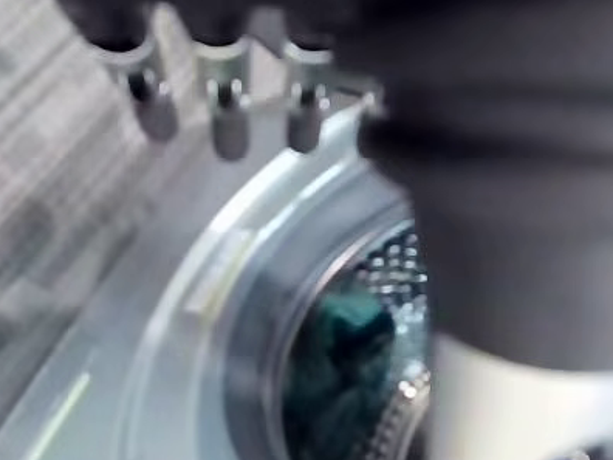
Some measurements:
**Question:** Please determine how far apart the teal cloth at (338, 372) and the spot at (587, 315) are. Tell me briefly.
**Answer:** Roughly 436 millimeters in a straight line.

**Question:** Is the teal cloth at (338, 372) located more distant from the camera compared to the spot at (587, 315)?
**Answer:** yes

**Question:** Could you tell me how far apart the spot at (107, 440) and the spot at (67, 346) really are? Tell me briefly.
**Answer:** Close to 207 millimeters.

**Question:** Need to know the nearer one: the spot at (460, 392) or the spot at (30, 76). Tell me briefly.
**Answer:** the spot at (460, 392)

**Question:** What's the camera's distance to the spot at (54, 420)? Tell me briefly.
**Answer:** Looks like 434 millimeters.

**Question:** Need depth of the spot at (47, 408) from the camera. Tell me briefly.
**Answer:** 458 millimeters, roughly.

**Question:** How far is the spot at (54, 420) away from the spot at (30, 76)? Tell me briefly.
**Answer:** 384 millimeters or so.

